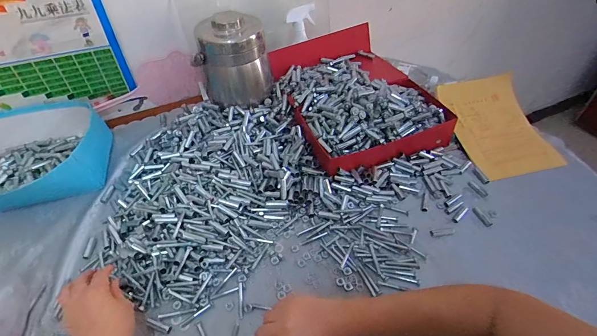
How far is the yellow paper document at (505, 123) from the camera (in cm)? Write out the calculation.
Opposite edges: (437, 87), (565, 164)
Real size ≈ 33.2 cm
Size in the image = √((565 - 437)² + (164 - 87)²) = 149 px
Focal length ≈ 320 px
Depth = focal length · real size / size in the image = 320 · 33.2 / 149 = 71.3 cm
